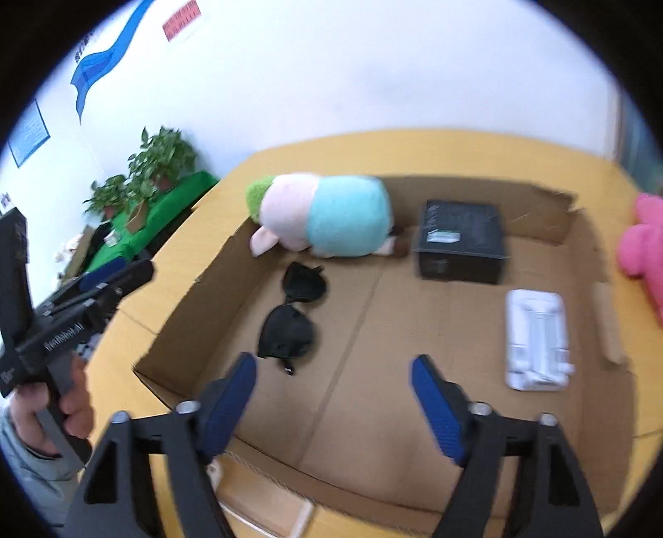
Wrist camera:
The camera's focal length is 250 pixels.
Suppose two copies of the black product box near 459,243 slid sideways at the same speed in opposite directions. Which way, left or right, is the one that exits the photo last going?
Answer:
left
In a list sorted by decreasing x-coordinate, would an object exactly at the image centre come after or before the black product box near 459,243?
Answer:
after
